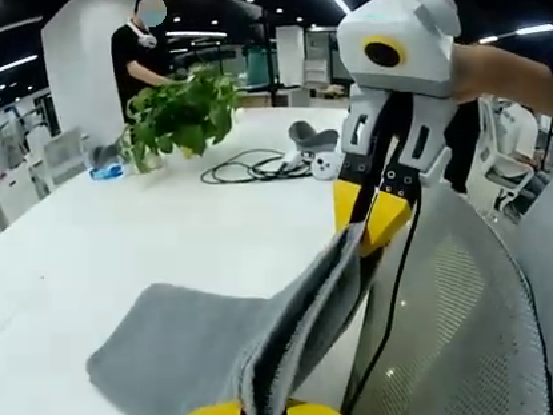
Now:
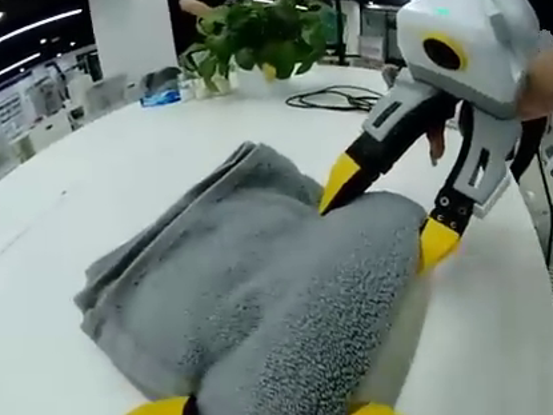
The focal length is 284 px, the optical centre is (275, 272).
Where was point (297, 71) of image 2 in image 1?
[213, 142]
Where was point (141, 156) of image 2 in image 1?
[93, 246]
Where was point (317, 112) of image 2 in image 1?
[226, 188]
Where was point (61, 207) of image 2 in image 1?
[44, 289]
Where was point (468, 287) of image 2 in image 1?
hidden
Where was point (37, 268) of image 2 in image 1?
[38, 336]
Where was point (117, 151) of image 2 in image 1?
[76, 237]
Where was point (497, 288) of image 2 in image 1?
hidden
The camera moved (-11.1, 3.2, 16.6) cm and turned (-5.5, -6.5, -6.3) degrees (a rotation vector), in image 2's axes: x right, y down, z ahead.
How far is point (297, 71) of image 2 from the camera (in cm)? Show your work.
Match in image 1: (213, 142)
Lens distortion: too large to triangulate
Depth by eye ≈ 60.8 cm
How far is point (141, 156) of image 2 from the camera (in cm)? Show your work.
Match in image 1: (93, 246)
Lens distortion: too large to triangulate
Depth by eye ≈ 37.4 cm
